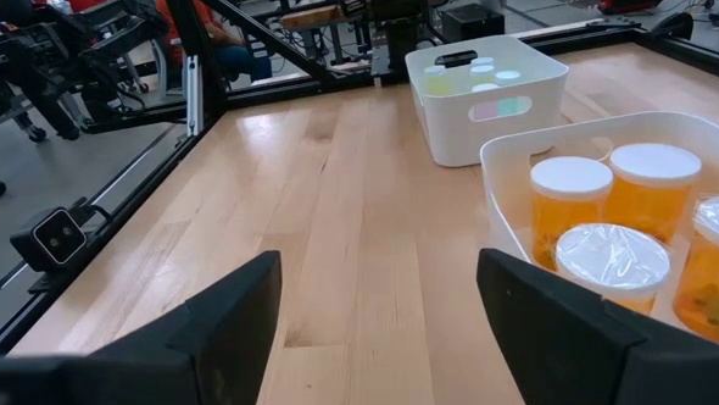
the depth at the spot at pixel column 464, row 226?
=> 13.3 inches
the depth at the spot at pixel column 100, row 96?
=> 30.6 inches
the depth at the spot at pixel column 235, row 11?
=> 27.2 inches
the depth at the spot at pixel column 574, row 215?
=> 9.4 inches
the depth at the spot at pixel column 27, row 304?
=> 13.7 inches
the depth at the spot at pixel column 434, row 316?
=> 10.4 inches
